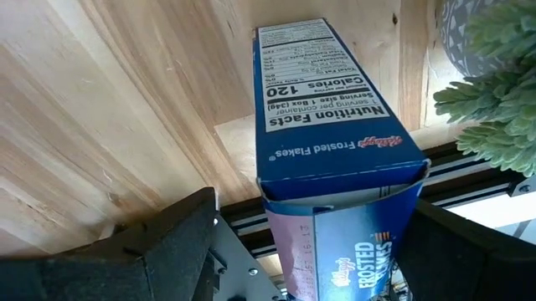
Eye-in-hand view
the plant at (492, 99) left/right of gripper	Right.
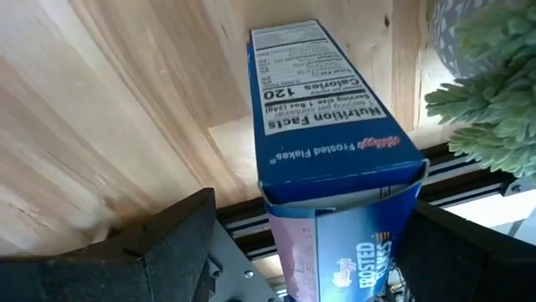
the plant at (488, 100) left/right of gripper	Right.
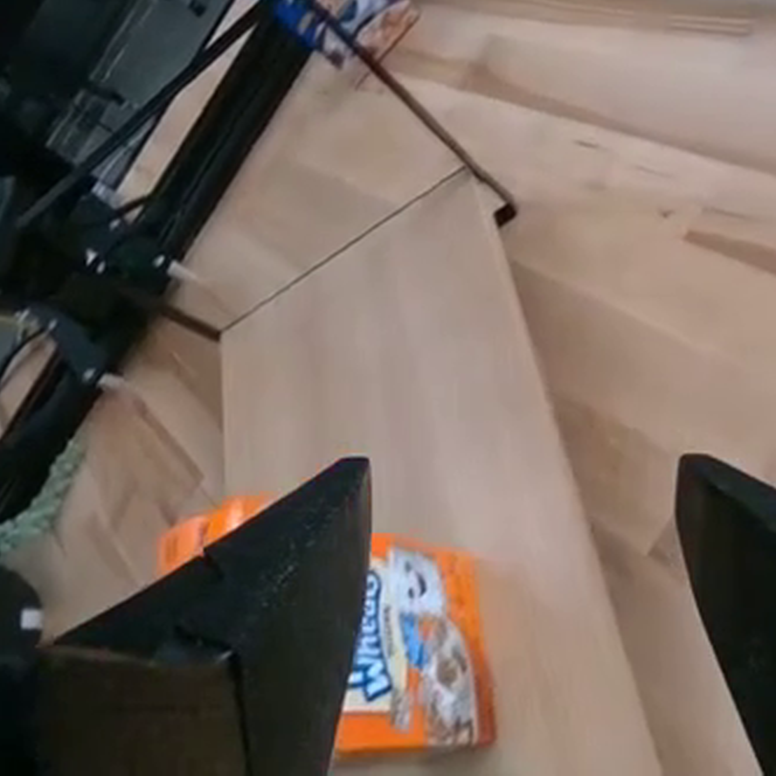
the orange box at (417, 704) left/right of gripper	Left.
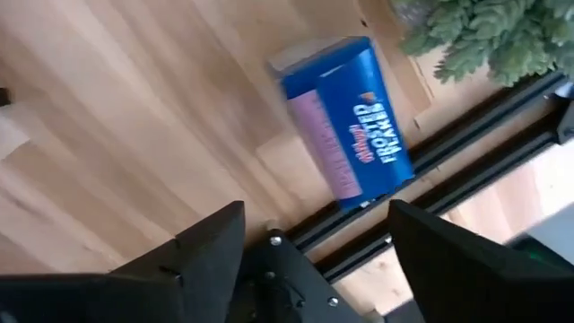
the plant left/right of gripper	Right.
